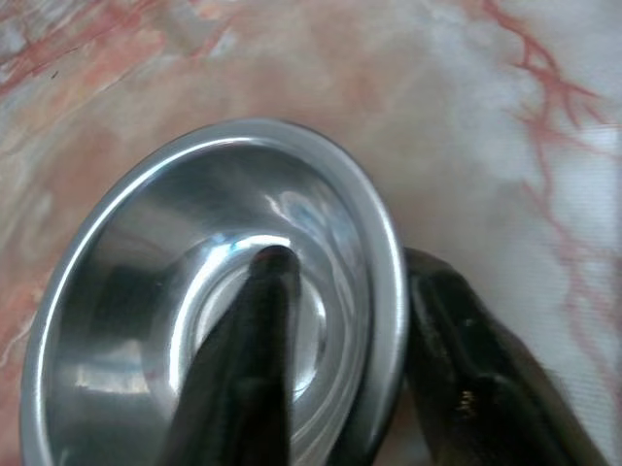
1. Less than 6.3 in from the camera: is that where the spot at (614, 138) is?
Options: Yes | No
Yes
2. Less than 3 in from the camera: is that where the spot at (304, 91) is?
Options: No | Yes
No
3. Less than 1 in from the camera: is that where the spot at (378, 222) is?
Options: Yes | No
No
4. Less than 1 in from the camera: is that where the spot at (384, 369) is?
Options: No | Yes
No
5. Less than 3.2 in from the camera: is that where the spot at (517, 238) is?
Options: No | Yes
No
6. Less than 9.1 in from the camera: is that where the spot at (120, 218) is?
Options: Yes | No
Yes
